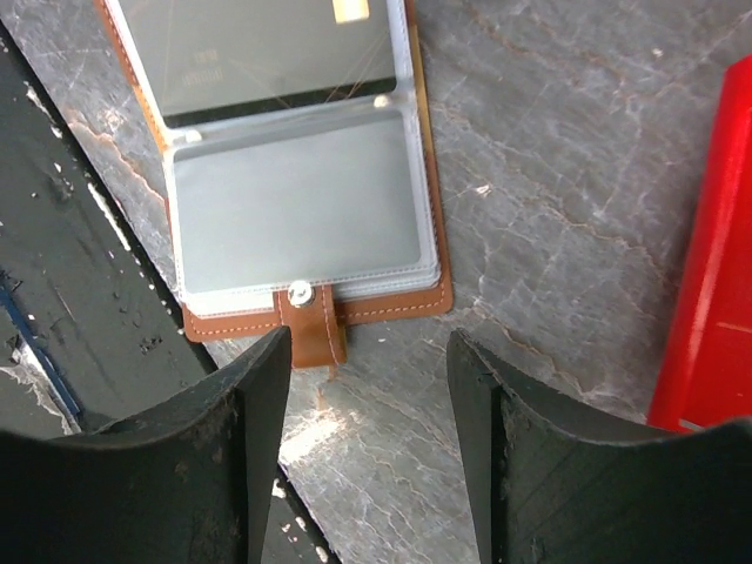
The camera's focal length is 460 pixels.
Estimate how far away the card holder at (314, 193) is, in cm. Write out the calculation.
Real size ≈ 10.0 cm
Opposite edges: (168, 188), (432, 152)
Size in pixels = √((432 - 168)² + (188 - 152)²) = 266 px
Depth = focal length · real size / size in pixels = 460 · 10.0 / 266 = 17.3 cm
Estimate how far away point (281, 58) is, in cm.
15.5
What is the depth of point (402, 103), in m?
0.162
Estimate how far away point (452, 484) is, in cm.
17.6
